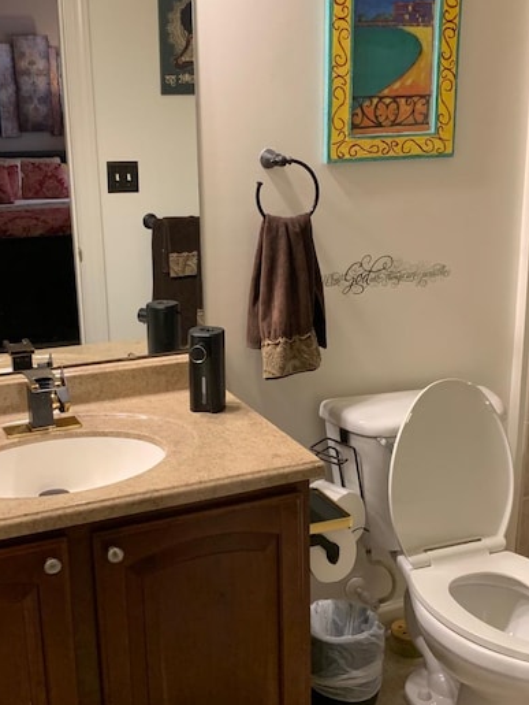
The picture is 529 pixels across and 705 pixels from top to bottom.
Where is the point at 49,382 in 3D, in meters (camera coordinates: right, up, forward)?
(-0.49, -0.07, 1.96)

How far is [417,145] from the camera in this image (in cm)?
233

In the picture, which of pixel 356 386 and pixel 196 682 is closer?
pixel 196 682

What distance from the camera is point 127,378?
213 centimetres

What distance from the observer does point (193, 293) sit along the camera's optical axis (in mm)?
2190

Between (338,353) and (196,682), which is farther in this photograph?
(338,353)

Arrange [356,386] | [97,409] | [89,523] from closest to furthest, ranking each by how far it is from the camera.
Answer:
[89,523], [97,409], [356,386]

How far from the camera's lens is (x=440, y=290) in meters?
2.48

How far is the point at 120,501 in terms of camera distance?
158 cm

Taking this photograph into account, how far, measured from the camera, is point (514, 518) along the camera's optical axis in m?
2.70

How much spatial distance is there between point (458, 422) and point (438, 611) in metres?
0.47

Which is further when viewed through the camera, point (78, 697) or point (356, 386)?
point (356, 386)

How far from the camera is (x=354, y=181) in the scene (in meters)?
2.29

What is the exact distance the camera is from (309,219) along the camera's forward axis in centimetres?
221

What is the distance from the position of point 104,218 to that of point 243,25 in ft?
1.86

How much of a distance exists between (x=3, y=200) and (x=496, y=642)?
57.5 inches

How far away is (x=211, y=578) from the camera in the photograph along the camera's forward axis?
5.69 ft

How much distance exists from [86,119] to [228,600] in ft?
3.65

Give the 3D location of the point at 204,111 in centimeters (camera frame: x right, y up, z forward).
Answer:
(-14, 58, 210)

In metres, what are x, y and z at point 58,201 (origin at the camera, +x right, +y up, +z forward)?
(-0.48, 0.35, 2.01)

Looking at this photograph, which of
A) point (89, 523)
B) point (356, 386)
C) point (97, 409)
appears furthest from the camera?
point (356, 386)

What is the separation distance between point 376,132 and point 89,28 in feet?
2.53

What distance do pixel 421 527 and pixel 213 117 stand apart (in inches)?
44.8
